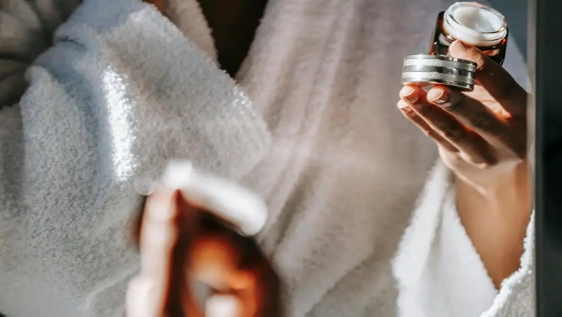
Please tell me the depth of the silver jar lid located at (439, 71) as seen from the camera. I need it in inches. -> That's 19.5 in.
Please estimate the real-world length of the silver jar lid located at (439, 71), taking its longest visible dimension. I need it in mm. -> Maybe 57 mm.
